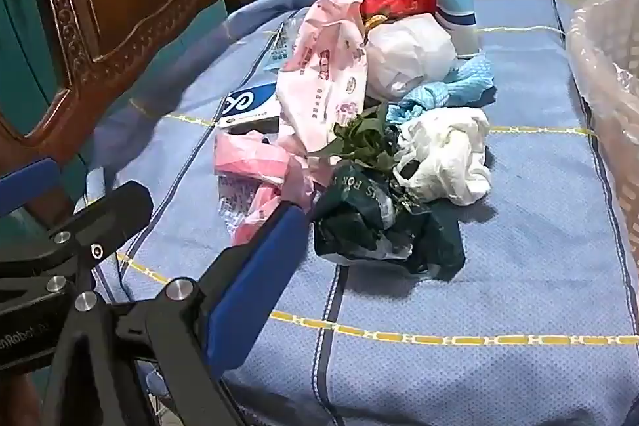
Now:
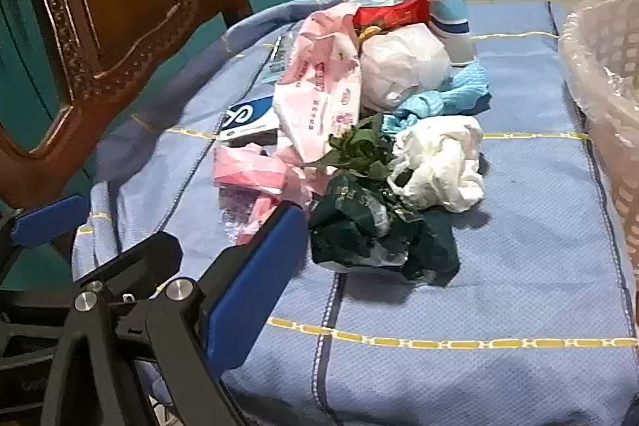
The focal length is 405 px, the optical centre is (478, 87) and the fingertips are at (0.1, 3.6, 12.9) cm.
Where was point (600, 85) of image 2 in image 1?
[609, 81]
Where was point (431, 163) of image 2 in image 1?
[438, 155]
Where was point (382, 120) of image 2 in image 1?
[386, 110]
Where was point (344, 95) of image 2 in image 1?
[349, 84]
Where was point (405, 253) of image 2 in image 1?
[409, 246]
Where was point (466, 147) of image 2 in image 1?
[473, 139]
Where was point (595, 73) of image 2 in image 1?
[603, 69]
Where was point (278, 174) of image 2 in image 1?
[280, 163]
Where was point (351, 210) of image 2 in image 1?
[357, 201]
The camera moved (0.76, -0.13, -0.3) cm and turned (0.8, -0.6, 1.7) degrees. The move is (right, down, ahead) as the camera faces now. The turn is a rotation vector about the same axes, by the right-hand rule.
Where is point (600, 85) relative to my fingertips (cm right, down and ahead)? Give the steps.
Match in image 1: (609, 81)
Lens distortion: small
Corrected for the turn = (609, 81) rotated by (-0.8, 0.6, -1.7) degrees = (614, 83)
Disparity in x = 614 - 600 = 14 px
Pixels from centre = 614 - 478 = 136 px
Depth = (focal length * move right - pixels from centre * move ahead) / disparity = (405 * 0.76 - 136 * (-0.3)) / 14 = (307.8 - (-40.8)) / 14 = 348.6 / 14 = 24.9 cm
Right of the camera ~ 7.8 cm
Down from the camera ~ -0.2 cm
Offset = (right, down, depth) - fingertips = (7.8, -0.2, 24.9) - (0.1, 3.6, 12.9) = (7.7, -3.8, 12.0) cm
Would closing now pinch that exact spot? no
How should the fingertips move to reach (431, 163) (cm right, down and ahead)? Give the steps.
Match in image 1: (438, 155)
Lens distortion: small
Corrected for the turn = (438, 155) rotated by (-0.8, 0.6, -1.7) degrees = (444, 162)
Disparity in x = 444 - 431 = 13 px
Pixels from centre = 444 - 478 = -34 px
Depth = (focal length * move right - pixels from centre * move ahead) / disparity = (405 * 0.76 - (-34) * (-0.3)) / 13 = (307.8 - 10.2) / 13 = 297.6 / 13 = 22.9 cm
Right of the camera = (x - centre x) * depth / focal length = (431 - 478) * 22.9 / 405 = -2.7 cm
Down from the camera = (y - centre y) * depth / focal length = (163 - 87) * 22.9 / 405 = 4.3 cm
Offset = (right, down, depth) - fingertips = (-2.7, 4.3, 22.9) - (0.1, 3.6, 12.9) = (-2.8, 0.7, 10.0) cm
Would closing now pinch that exact spot? no
